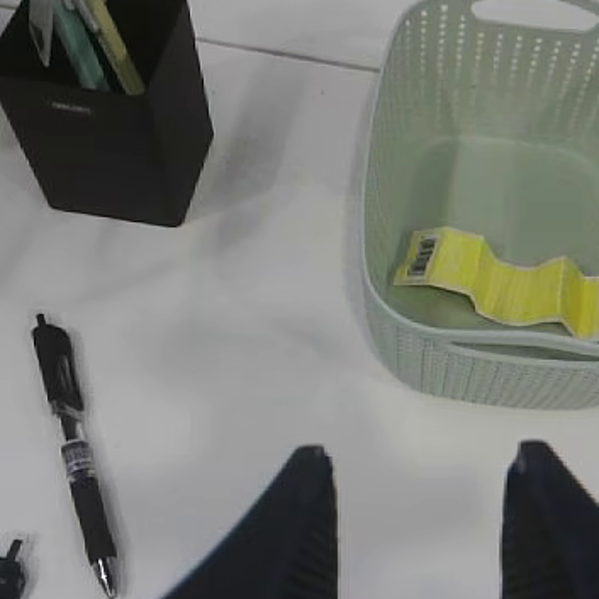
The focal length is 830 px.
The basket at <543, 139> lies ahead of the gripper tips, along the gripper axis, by 40 cm.
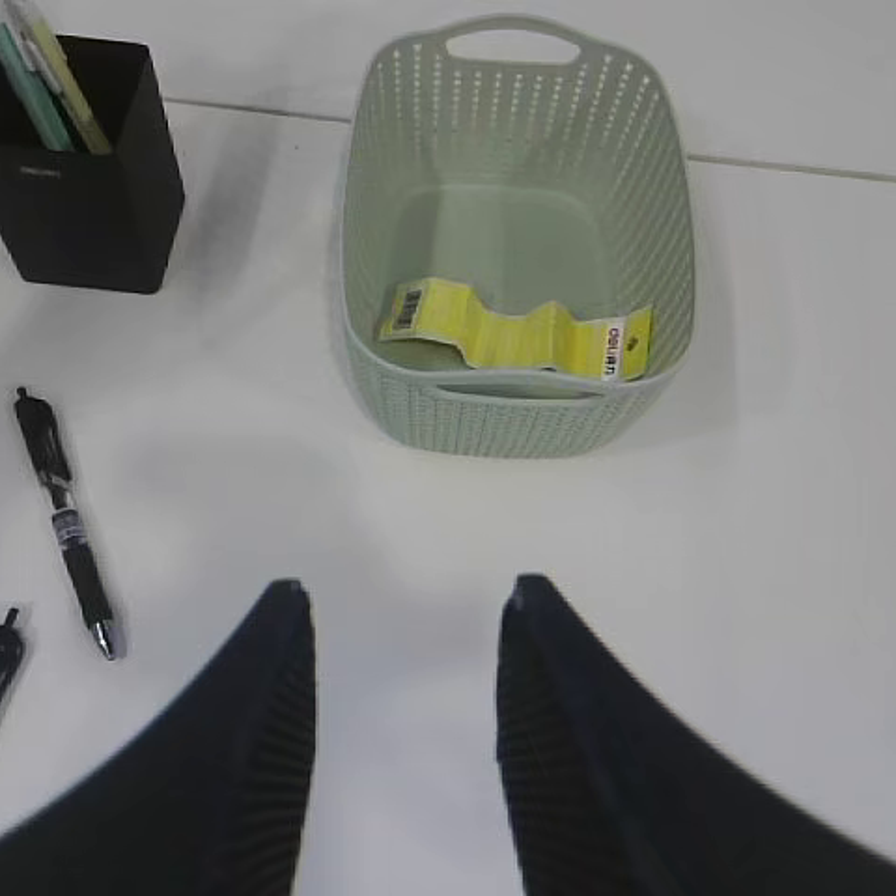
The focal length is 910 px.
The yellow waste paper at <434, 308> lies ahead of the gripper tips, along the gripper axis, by 34 cm.
